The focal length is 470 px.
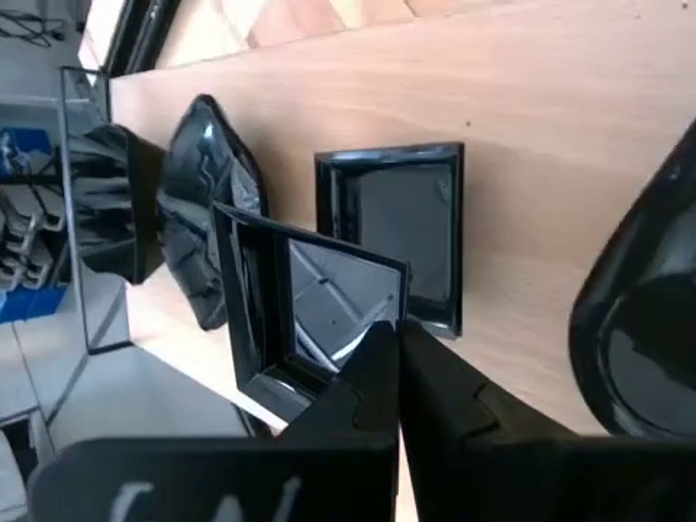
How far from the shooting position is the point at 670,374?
11.3 centimetres

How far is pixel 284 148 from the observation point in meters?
0.22

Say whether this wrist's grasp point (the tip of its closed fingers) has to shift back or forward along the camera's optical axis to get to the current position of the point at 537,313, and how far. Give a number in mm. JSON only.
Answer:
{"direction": "forward", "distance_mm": 41}

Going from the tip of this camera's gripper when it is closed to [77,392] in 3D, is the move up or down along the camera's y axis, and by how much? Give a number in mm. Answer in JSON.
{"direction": "down", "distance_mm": 1032}

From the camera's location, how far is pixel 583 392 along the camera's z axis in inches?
5.20

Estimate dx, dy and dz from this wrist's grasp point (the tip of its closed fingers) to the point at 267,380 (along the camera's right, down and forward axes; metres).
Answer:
(-0.036, 0.016, 0.032)

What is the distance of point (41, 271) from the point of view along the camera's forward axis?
3267mm

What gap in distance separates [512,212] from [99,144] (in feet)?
0.78

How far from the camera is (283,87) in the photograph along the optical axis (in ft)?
0.71

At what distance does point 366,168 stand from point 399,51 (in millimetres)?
45

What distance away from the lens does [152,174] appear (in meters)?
0.26

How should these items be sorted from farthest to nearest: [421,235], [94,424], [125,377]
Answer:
[94,424] > [125,377] > [421,235]

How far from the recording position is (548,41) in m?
0.14

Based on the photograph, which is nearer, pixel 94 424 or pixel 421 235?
pixel 421 235

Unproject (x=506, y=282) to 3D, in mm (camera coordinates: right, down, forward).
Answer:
(53, 7, 156)

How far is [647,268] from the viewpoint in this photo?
11.2 centimetres

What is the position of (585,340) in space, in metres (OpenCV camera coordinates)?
(0.066, 0.022, 0.129)

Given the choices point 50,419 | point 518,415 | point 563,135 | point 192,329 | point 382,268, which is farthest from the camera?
point 50,419

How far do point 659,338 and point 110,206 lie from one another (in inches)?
11.05

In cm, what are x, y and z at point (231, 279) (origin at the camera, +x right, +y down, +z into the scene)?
(-3.4, 0.5, 13.8)

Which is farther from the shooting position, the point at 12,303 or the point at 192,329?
the point at 12,303

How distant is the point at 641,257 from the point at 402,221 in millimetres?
74

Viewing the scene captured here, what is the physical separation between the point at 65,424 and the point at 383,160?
479.0cm

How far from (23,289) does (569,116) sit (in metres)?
4.01

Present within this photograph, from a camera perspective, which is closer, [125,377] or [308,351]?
[308,351]

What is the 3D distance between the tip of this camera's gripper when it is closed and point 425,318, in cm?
5.5

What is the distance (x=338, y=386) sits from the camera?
0.240 ft
